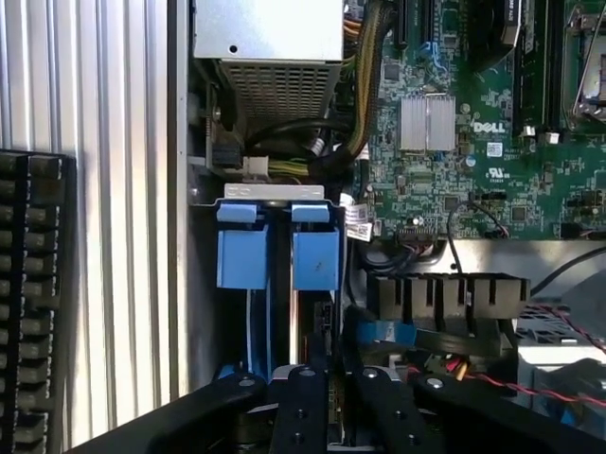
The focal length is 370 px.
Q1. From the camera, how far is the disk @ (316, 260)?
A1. ~169 millimetres.

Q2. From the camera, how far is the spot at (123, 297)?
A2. ~323 millimetres.

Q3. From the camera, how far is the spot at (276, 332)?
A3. ~214 millimetres.

